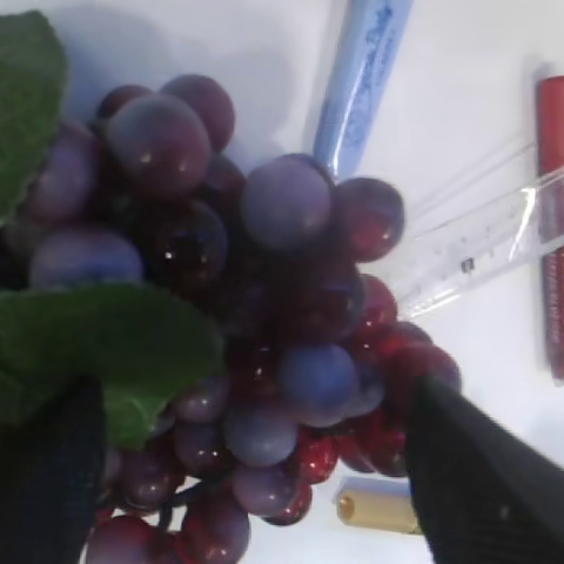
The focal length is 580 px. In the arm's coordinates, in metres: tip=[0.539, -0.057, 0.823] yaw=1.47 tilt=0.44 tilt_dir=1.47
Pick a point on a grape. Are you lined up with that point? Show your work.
Grape: at (202, 93)
Where the gripper would land: (221, 369)
Offset right in the image ≈ 0.001 m
Offset up in the image ≈ 0.062 m
Image right, in the arm's axes = (cos(yaw), sin(yaw)) = (cos(1.47), sin(1.47)) = (0.101, 0.995)
Image up, in the arm's axes = (-sin(yaw), cos(yaw)) = (-0.995, 0.101)
Move = offset right · image right + offset up · image up = 0.001 · (0.101, 0.995) + 0.062 · (-0.995, 0.101) = (-0.062, 0.007) m
Target = tip + move = (0.539, -0.057) + (-0.062, 0.007) = (0.477, -0.050) m
Length of the move = √((-0.062)² + 0.007²) = 0.062 m
Lined up (within 0.02 m)? 0.062 ≥ 0.02, so no
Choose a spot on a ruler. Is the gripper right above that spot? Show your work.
Ruler: at (492, 240)
Where the gripper would land: (221, 369)
Offset right in the image ≈ 0.119 m
Offset up in the image ≈ 0.006 m
Image right, in the arm's axes = (cos(yaw), sin(yaw)) = (cos(1.47), sin(1.47)) = (0.101, 0.995)
Image up, in the arm's axes = (-sin(yaw), cos(yaw)) = (-0.995, 0.101)
Move = offset right · image right + offset up · image up = 0.119 · (0.101, 0.995) + 0.006 · (-0.995, 0.101) = (0.006, 0.119) m
Target = tip + move = (0.539, -0.057) + (0.006, 0.119) = (0.545, 0.062) m
Length of the move = √(0.006² + 0.119²) = 0.119 m
Lined up (within 0.02 m)? 0.119 ≥ 0.02, so no
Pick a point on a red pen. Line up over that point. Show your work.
Red pen: at (559, 108)
Where the gripper would land: (221, 369)
Offset right in the image ≈ 0.137 m
Offset up in the image ≈ 0.051 m
Image right, in the arm's axes = (cos(yaw), sin(yaw)) = (cos(1.47), sin(1.47)) = (0.101, 0.995)
Image up, in the arm's axes = (-sin(yaw), cos(yaw)) = (-0.995, 0.101)
Move = offset right · image right + offset up · image up = 0.137 · (0.101, 0.995) + 0.051 · (-0.995, 0.101) = (-0.037, 0.141) m
Target = tip + move = (0.539, -0.057) + (-0.037, 0.141) = (0.502, 0.084) m
Length of the move = √((-0.037)² + 0.141²) = 0.146 m
Lined up already (within 0.02 m)? 0.146 ≥ 0.02, so no
